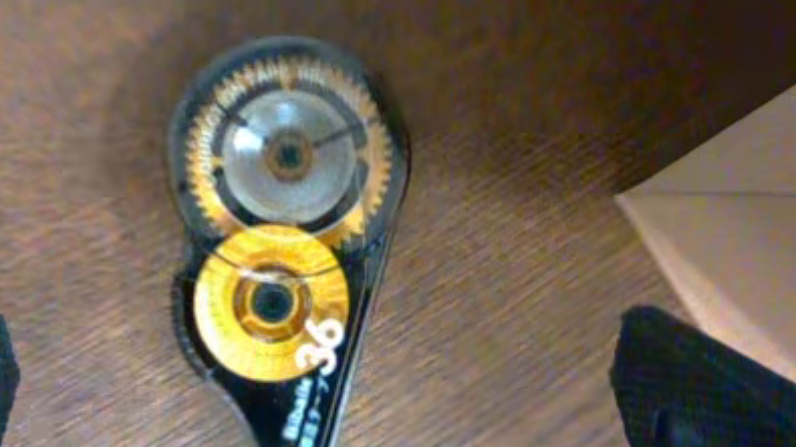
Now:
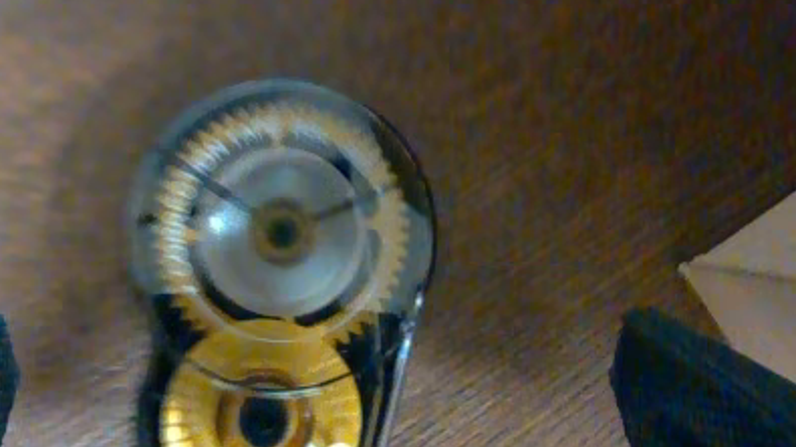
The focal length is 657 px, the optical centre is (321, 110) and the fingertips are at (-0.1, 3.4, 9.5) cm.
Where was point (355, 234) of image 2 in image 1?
[347, 159]
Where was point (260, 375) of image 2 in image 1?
[271, 265]
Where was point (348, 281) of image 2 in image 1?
[341, 196]
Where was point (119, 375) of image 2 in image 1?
[158, 272]
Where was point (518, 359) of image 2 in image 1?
[482, 268]
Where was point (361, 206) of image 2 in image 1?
[352, 136]
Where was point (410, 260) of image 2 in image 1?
[391, 184]
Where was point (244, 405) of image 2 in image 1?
[257, 290]
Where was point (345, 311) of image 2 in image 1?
[338, 220]
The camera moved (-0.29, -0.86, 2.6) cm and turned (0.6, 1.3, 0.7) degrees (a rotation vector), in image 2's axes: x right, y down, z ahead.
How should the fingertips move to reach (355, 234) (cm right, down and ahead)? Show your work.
Match in image 1: (347, 159)
Lens distortion: small
Without the rotation = (347, 159) rotated by (-0.6, -1.3, -0.7) degrees = (333, 166)
Shift in y = 166 − 234 = -68 px
Pixels from centre = 166 − 110 = 56 px
Depth = (focal length × move down − pixels from centre × move ahead) ÷ shift = (657 × (-0.86) − 56 × 2.6) ÷ (-68) = (-565.02 − 145.6) ÷ (-68) = -710.62 ÷ (-68) = 10.5 cm
Right of the camera = (x − centre x) × depth ÷ focal length = (355 − 321) × 10.5 ÷ 657 = 0.5 cm
Down from the camera = (y − centre y) × depth ÷ focal length = (234 − 110) × 10.5 ÷ 657 = 2.0 cm
From the fingertips = (right, down, depth) − fingertips = (0.5, 2.0, 10.5) − (-0.1, 3.4, 9.5) = (0.6, -1.4, 1.0) cm
Is that point where the fingertips would close? maybe
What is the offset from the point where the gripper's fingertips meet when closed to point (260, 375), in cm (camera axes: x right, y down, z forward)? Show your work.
Match in image 1: (271, 265)
Lens distortion: small
Without the rotation = (271, 265) rotated by (-0.6, -1.3, -0.7) degrees = (258, 273)
Shift in y = 273 − 375 = -102 px
Pixels from centre = 273 − 110 = 163 px
Depth = (focal length × move down − pixels from centre × move ahead) ÷ shift = (657 × (-0.86) − 163 × 2.6) ÷ (-102) = (-565.02 − 423.8) ÷ (-102) = -988.82 ÷ (-102) = 9.7 cm
Right of the camera = (x − centre x) × depth ÷ focal length = (260 − 321) × 9.7 ÷ 657 = -0.9 cm
Down from the camera = (y − centre y) × depth ÷ focal length = (375 − 110) × 9.7 ÷ 657 = 3.9 cm
From the fingertips = (right, down, depth) − fingertips = (-0.9, 3.9, 9.7) − (-0.1, 3.4, 9.5) = (-0.8, 0.5, 0.2) cm
Is that point where the fingertips would close? yes
